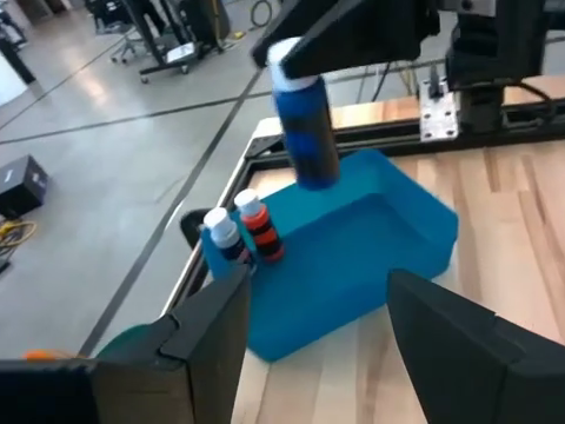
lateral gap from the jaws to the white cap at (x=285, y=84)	left: 1.0 cm
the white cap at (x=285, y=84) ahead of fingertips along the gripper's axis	13.5 cm
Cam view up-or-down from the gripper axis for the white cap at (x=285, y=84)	up
